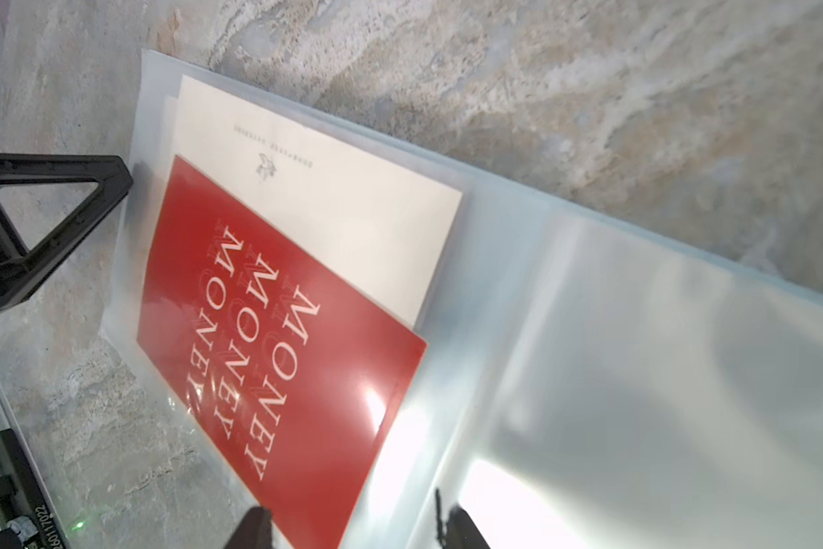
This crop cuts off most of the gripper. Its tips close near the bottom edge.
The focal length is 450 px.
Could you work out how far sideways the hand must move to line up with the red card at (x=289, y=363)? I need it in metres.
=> Around 0.028 m left.
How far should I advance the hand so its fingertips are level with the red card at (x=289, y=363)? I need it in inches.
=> Something like 2.6 in.
